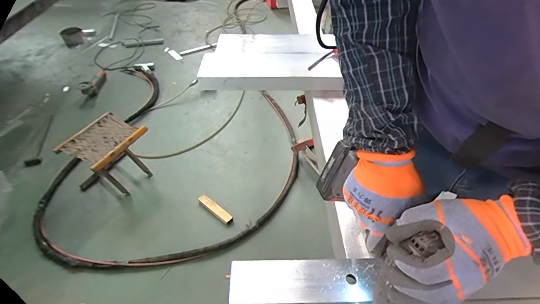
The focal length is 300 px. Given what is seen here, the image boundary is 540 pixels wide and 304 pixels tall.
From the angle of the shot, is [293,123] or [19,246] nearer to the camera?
[19,246]

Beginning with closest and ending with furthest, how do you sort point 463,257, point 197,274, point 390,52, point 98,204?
1. point 463,257
2. point 390,52
3. point 197,274
4. point 98,204

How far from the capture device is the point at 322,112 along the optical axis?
916 mm

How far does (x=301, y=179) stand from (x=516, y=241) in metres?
1.06

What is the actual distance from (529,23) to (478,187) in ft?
1.12

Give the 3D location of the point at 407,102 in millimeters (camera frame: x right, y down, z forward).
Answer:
(165, -60, 356)

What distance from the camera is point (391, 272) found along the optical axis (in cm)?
34.6

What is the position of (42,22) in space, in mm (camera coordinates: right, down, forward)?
(-1614, -916, 2097)

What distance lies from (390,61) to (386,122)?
72mm

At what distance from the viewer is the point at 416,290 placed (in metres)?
0.32

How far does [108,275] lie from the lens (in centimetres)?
104.8

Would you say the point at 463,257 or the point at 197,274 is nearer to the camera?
the point at 463,257

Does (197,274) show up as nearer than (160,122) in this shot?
Yes

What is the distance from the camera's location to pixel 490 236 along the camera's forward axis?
30.3cm

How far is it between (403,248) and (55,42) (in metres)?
2.71

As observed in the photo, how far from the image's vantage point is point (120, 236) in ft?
3.78

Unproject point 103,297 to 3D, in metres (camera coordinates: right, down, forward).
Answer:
(-0.563, 0.492, 1.001)

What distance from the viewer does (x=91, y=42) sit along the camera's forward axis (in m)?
2.23

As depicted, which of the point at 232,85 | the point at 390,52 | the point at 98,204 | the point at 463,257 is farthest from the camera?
the point at 98,204

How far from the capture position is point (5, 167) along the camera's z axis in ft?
4.61

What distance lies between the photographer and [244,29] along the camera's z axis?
7.591 ft

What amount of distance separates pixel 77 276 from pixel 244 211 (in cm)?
62.5

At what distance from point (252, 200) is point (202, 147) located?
424 millimetres
